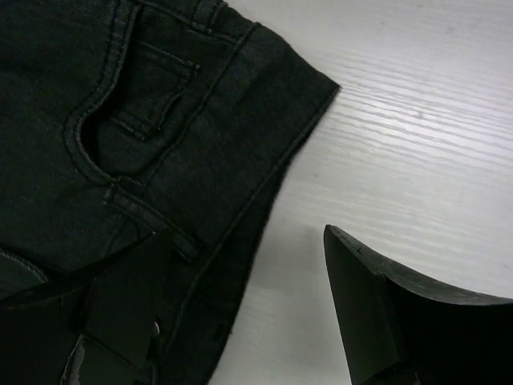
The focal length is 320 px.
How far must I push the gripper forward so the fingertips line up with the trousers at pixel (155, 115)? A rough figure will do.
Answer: About 0.06 metres
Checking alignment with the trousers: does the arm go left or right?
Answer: Left
